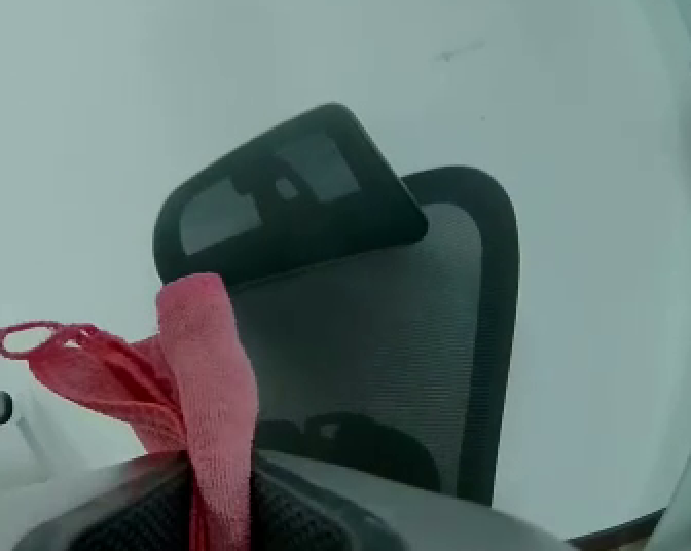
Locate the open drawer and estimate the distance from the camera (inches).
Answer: not visible
Find a red cloth and give the pixel.
Answer: <196, 387>
